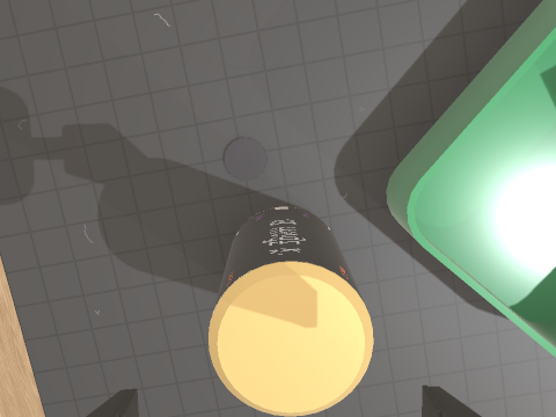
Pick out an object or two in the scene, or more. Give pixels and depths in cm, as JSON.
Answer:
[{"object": "can", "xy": [289, 316], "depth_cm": 22.3}, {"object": "bin", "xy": [533, 187], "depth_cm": 33.5}]

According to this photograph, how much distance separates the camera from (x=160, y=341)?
354 mm

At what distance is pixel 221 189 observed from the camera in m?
0.34

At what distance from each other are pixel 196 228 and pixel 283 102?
0.09 m

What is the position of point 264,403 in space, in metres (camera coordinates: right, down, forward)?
(-0.005, 0.078, 0.230)

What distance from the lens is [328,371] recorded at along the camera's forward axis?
0.23 metres

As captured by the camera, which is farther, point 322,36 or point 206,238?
point 206,238

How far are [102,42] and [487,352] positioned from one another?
294 mm

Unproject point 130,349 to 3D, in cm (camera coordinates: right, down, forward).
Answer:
(-9.2, 8.8, 35.5)

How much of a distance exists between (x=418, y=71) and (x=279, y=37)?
0.08 metres

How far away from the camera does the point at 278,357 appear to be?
22.6cm

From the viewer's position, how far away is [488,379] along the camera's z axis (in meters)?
0.36

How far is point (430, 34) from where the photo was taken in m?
0.32

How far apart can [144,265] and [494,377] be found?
22.7 cm

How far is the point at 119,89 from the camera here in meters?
0.33

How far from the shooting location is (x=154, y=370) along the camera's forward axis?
1.175 ft
